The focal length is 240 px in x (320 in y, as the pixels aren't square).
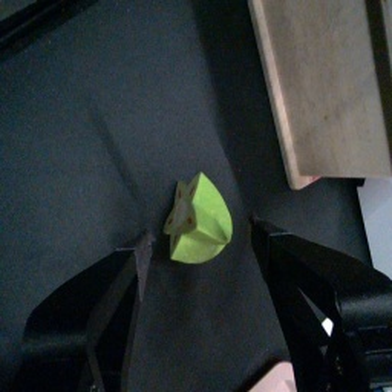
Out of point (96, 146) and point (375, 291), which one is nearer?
point (375, 291)

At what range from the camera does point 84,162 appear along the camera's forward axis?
0.489 feet

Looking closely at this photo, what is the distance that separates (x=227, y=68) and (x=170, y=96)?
0.045m

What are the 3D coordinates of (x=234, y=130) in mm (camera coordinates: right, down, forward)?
(28, -37, 176)

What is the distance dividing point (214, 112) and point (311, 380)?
5.12 inches

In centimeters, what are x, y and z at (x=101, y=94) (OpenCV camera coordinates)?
(-5.9, -4.9, 14.9)

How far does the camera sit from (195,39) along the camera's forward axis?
164 mm

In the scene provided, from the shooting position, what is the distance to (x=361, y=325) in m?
0.071

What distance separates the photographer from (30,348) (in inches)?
2.71

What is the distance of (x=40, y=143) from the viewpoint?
5.61 inches

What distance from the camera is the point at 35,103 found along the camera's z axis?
0.461 feet

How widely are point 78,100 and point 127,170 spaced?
0.043 meters

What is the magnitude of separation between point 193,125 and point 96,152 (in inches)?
2.55

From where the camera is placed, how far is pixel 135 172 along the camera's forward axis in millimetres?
157

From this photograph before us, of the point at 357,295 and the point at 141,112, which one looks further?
the point at 141,112

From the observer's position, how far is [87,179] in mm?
150

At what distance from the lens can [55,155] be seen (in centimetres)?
14.5

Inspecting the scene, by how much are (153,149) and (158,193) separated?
0.88 inches

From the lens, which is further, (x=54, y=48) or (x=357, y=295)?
(x=54, y=48)

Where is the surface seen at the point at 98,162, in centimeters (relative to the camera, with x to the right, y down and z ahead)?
(-6.2, -1.6, 15.1)
